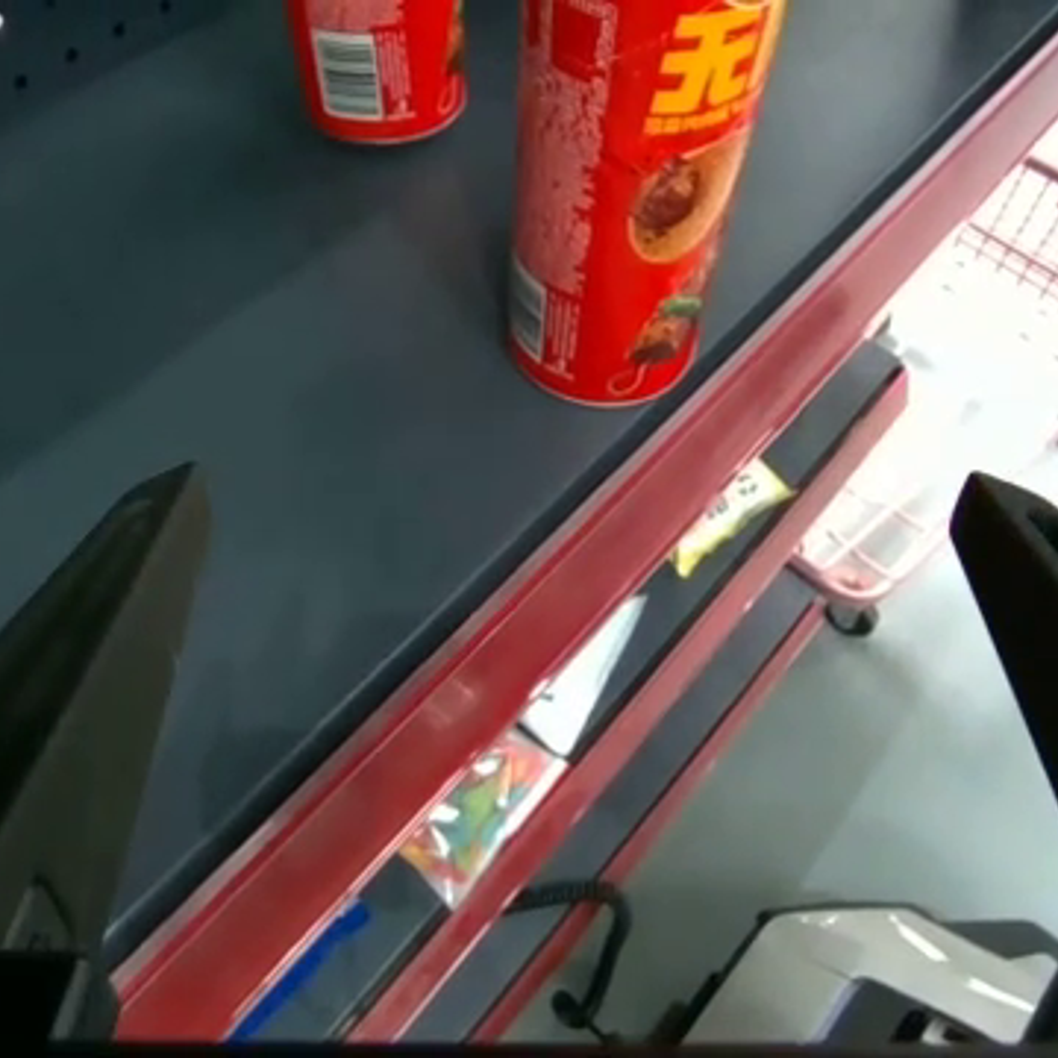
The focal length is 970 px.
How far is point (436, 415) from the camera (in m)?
0.328
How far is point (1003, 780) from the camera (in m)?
1.275
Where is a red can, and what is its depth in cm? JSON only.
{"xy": [377, 45], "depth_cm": 35.5}
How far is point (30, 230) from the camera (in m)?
0.375
